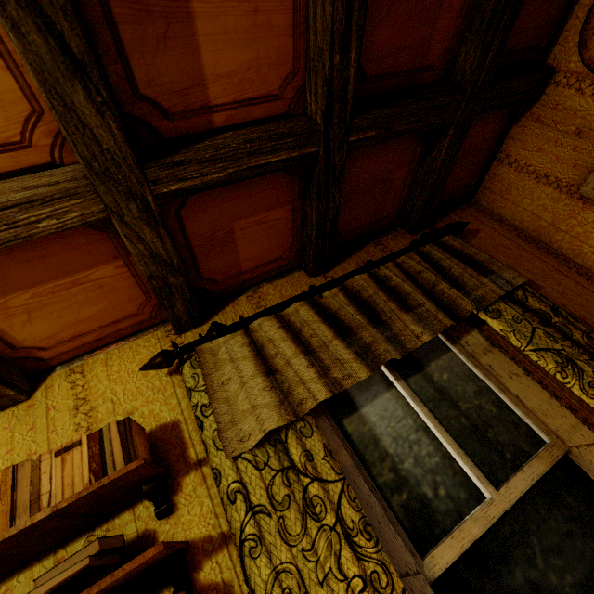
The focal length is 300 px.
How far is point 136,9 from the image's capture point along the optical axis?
31.6 inches

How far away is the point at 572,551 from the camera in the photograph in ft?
3.60

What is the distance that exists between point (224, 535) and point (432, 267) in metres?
1.56

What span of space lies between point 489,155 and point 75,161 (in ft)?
8.30

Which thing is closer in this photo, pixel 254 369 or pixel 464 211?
pixel 254 369

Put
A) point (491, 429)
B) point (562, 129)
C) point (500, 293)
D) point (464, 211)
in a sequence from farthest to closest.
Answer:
point (464, 211) → point (562, 129) → point (500, 293) → point (491, 429)

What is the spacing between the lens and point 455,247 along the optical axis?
5.77 feet

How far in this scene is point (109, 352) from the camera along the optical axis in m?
1.53

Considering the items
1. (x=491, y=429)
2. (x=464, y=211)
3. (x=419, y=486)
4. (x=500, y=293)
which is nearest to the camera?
(x=419, y=486)

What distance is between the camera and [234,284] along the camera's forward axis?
1733 mm

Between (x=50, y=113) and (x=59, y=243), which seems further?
(x=59, y=243)

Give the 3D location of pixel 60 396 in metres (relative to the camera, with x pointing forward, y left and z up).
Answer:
(1.38, 1.10, -0.46)

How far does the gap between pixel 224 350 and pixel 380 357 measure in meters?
0.67

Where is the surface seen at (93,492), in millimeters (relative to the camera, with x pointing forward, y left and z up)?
(927, 636, -610)

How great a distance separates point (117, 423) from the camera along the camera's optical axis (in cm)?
108

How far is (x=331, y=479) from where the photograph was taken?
1.05 m

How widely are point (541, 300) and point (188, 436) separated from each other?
1.84 m

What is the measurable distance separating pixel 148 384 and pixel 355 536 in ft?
3.52

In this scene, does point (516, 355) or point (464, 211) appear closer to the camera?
point (516, 355)

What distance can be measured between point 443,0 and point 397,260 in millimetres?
1111

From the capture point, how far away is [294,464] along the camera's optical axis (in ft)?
3.49

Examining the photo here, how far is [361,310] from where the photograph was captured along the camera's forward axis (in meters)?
1.47

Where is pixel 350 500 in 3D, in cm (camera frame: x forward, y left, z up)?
(102, -18, -70)
